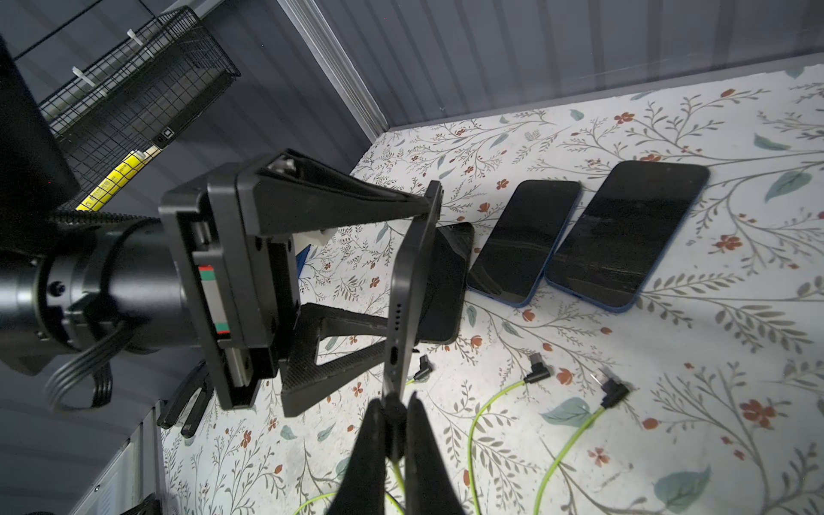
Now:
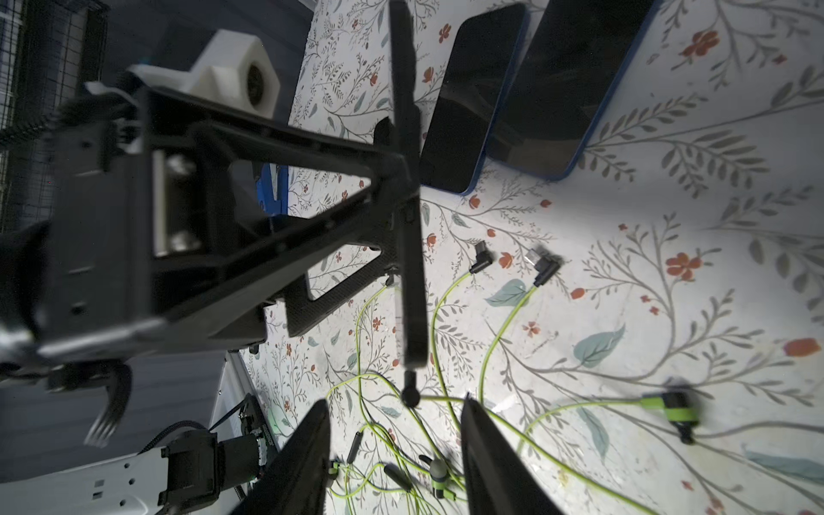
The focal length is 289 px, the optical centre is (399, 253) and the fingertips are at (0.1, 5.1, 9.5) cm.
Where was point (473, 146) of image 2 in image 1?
[530, 268]
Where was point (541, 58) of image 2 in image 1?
[596, 219]
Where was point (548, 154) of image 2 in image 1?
[608, 289]
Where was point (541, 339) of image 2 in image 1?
[612, 471]
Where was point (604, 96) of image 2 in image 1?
[657, 257]
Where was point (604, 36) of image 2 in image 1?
[652, 217]
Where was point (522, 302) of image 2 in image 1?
[586, 424]
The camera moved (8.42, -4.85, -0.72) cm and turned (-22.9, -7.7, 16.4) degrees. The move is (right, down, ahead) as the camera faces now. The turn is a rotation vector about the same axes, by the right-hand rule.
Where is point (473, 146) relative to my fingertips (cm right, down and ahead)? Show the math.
Match in image 1: (530, 268)
Lens distortion: small
Without the rotation = (530, 268) rotated by (22.9, 7.7, -16.4) degrees = (576, 94)
Disparity in x = 576 - 473 = 103 px
Pixels from centre = 576 - 399 = 177 px
Depth = (focal length × move right - pixels from centre × move ahead) / disparity = (289 × 8.42 - 177 × (-0.72)) / 103 = (2433.38 - (-127.44)) / 103 = 2560.82 / 103 = 24.9 cm
Right of the camera ≈ 6.4 cm
Down from the camera ≈ -8.5 cm
From the fingertips = (right, down, depth) - fingertips = (6.4, -8.5, 24.9) - (0.1, 5.1, 9.5) = (6.3, -13.6, 15.4) cm
Between the fingers? no
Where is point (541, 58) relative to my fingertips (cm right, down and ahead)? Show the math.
Match in image 1: (596, 219)
Lens distortion: small
Without the rotation = (596, 219) rotated by (22.9, 7.7, -16.4) degrees = (665, -9)
Disparity in x = 665 - 541 = 124 px
Pixels from centre = 665 - 399 = 266 px
Depth = (focal length × move right - pixels from centre × move ahead) / disparity = (289 × 8.42 - 266 × (-0.72)) / 124 = (2433.38 - (-191.52)) / 124 = 2624.9 / 124 = 21.2 cm
Right of the camera ≈ 10.5 cm
Down from the camera ≈ -13.4 cm
From the fingertips = (right, down, depth) - fingertips = (10.5, -13.4, 21.2) - (0.1, 5.1, 9.5) = (10.4, -18.5, 11.7) cm
Between the fingers? no
